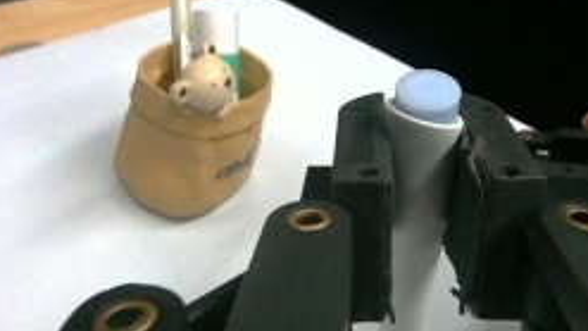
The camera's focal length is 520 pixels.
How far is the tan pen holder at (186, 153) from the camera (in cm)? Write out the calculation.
Physical size ≈ 7.2 cm
Edge pixels: (128, 112), (257, 146)
Size in the image = √((257 - 128)² + (146 - 112)²) = 133 px
Depth = focal length × physical size / size in the image = 520 × 7.2 / 133 = 28.2 cm
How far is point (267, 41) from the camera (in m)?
0.498
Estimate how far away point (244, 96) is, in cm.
32.2
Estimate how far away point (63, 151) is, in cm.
31.2
